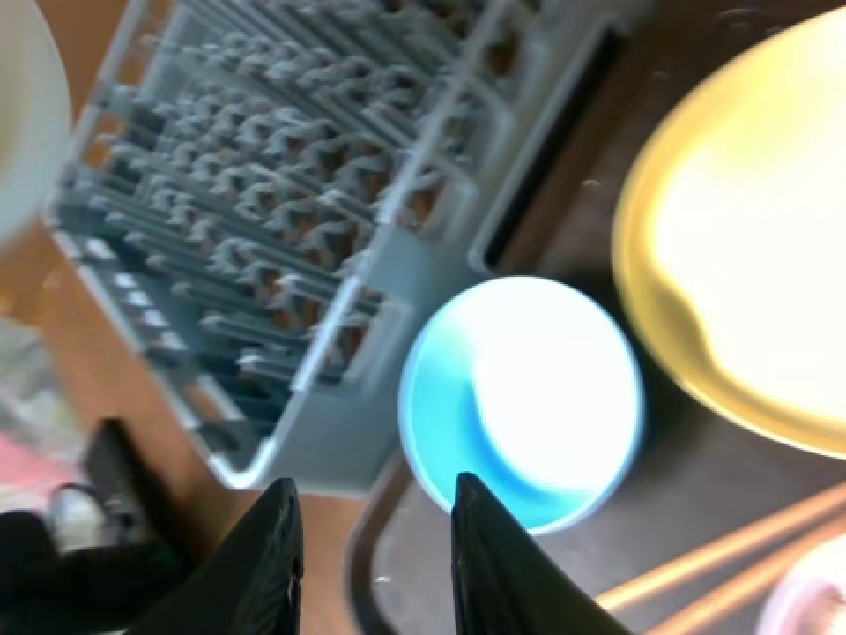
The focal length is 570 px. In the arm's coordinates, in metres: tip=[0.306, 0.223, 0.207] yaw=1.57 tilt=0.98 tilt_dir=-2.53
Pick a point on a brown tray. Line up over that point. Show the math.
Brown tray: at (716, 477)
Going straight down, the gripper lands at: (685, 513)
Gap right in the picture ≈ 0.015 m
Gap up in the picture ≈ 0.016 m
Picture right, in the arm's axes = (cos(yaw), sin(yaw)) = (cos(1.57), sin(1.57)) = (0.001, 1.000)
Picture up, in the arm's axes = (-sin(yaw), cos(yaw)) = (-1.000, 0.001)
Move = gap right * picture right + gap up * picture up = 0.015 * (0.001, 1.000) + 0.016 * (-1.000, 0.001) = (-0.016, 0.015) m
Goal = tip + move = (0.306, 0.223) + (-0.016, 0.015) = (0.290, 0.238) m
Distance to move = sqrt((-0.016)^2 + 0.015^2) = 0.022 m
Already lined up (within 0.02 m)? 0.022 >= 0.02, so no
